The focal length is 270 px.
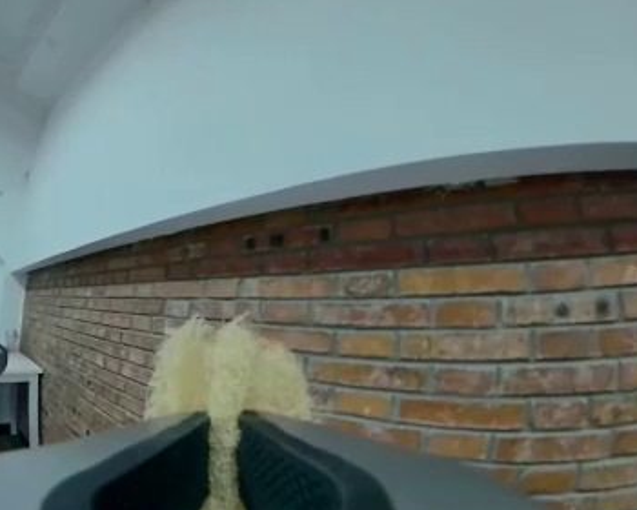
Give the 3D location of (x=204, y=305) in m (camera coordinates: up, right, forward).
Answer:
(-0.136, -0.301, 0.691)

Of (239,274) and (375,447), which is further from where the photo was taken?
(239,274)

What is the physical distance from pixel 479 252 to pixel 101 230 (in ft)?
3.466

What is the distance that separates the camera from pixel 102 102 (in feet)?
3.374

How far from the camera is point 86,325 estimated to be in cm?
90.0

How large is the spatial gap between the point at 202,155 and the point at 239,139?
111 mm

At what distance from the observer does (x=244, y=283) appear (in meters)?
0.662

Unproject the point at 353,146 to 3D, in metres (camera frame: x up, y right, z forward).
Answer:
(0.185, 0.066, 0.480)

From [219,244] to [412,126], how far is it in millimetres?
533

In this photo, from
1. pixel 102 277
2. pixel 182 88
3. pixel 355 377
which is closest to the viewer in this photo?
pixel 355 377

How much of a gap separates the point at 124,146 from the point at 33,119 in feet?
7.533

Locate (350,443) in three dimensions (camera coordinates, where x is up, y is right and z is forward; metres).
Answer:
(-0.058, 0.013, 0.079)

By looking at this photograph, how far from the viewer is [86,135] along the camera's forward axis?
1.020 m

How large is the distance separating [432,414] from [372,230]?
14.34 inches

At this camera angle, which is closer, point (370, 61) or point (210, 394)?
point (210, 394)

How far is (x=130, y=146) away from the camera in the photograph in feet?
2.567

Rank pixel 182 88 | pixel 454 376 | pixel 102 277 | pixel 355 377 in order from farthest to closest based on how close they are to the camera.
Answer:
pixel 102 277, pixel 182 88, pixel 355 377, pixel 454 376

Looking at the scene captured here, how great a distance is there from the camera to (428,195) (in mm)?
565

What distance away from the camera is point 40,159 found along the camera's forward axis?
142.1 cm

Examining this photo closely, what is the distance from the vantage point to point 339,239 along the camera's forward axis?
0.607 meters

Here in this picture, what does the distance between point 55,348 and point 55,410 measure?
351 millimetres

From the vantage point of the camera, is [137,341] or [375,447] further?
[137,341]

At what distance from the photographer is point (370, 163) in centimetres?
46.4
